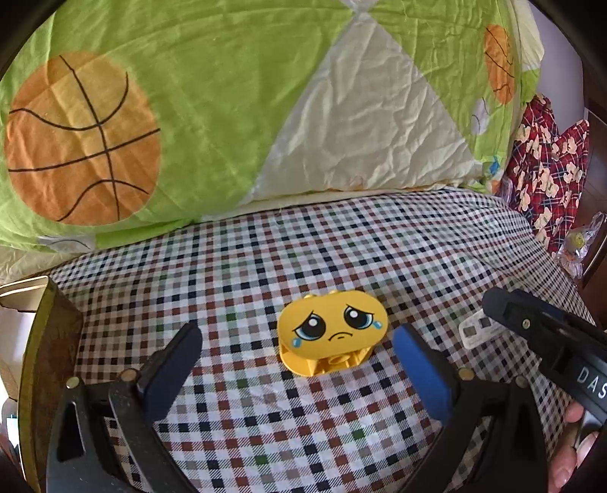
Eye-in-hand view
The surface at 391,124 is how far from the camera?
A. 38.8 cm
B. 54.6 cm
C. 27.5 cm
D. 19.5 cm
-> D.
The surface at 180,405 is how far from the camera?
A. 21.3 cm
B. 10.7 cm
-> B.
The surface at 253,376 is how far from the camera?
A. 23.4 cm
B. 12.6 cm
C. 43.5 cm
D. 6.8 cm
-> B.
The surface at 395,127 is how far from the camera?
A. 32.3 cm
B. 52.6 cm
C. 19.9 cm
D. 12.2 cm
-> C.
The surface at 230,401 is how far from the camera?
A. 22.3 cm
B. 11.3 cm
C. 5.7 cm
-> B.
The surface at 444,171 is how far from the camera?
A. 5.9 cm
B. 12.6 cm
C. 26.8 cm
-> C.
